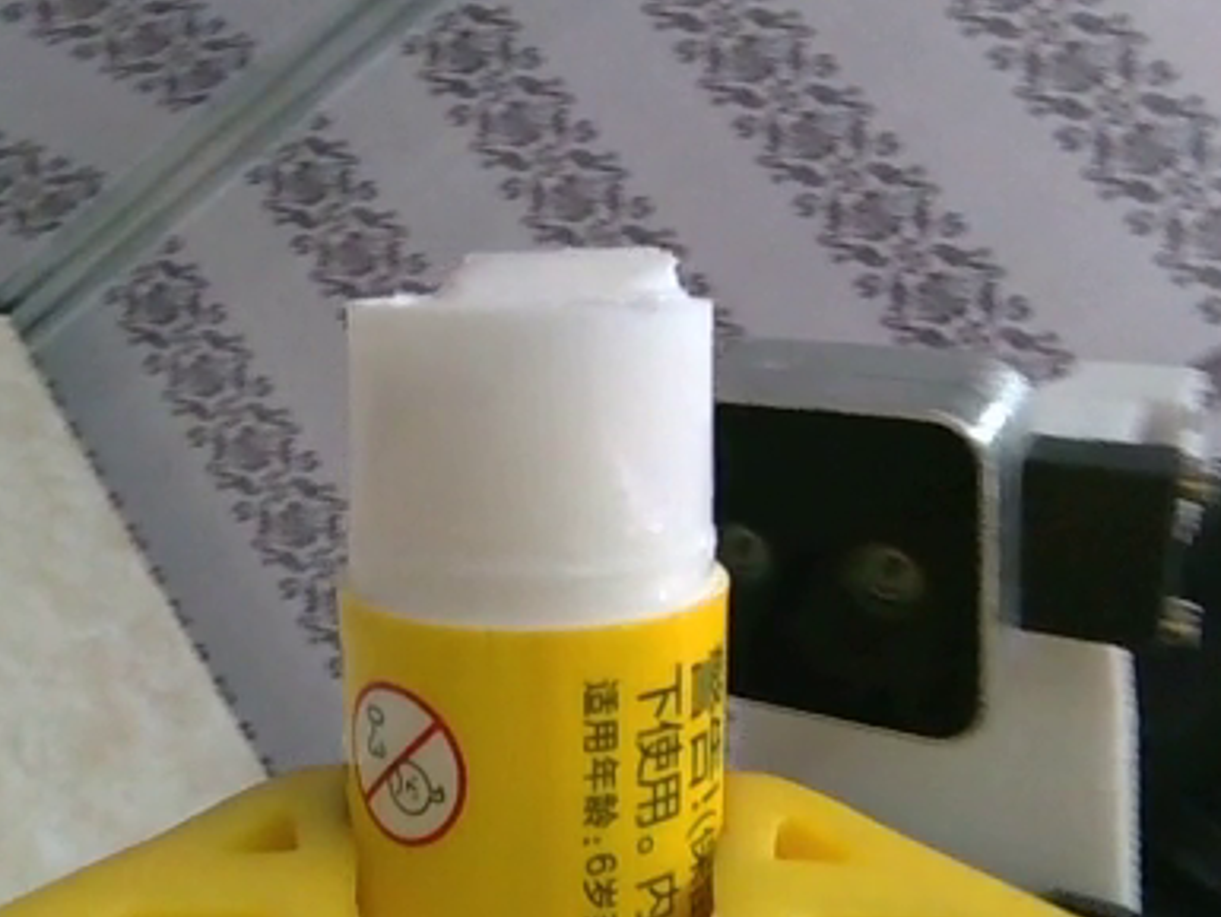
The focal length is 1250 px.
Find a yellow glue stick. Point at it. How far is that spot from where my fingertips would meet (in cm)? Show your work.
Where the fingertips would meet: at (535, 850), depth ≈ 9.4 cm
Yellow glue stick: at (534, 598), depth ≈ 7.2 cm
Forward = object depth - fingertip depth = 7.2 - 9.4 = -2.2 cm
Right of the fingertips ≈ 0.0 cm
Down from the fingertips ≈ -2.3 cm
Distance = √(forward² + right² + down²) = √((-2.2)² + 0.0² + (-2.3)²) = 3.2 cm
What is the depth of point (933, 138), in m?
0.707
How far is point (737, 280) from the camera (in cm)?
73.6
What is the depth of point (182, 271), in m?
0.844
